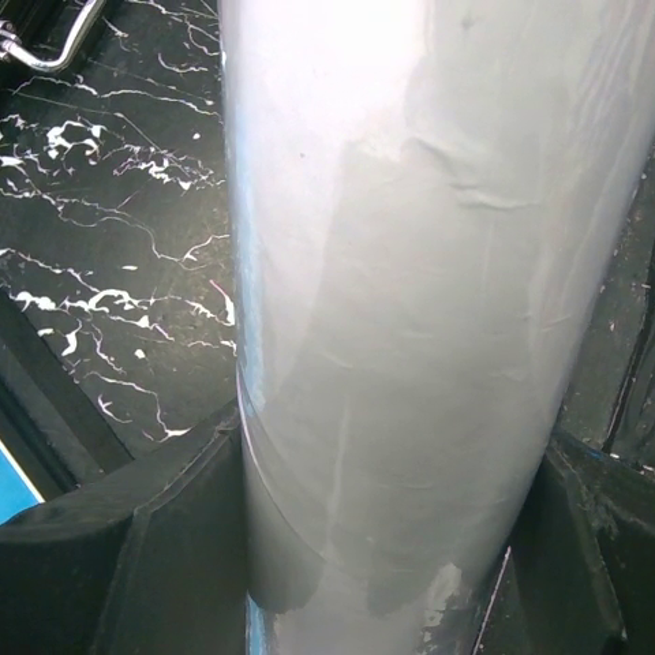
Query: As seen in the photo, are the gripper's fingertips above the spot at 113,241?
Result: No.
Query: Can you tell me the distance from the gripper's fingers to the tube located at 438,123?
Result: The fingertips are 9.6 centimeters from the tube located at 438,123.
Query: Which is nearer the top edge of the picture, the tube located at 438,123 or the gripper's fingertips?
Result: The tube located at 438,123 is closer to the top edge than the gripper's fingertips.
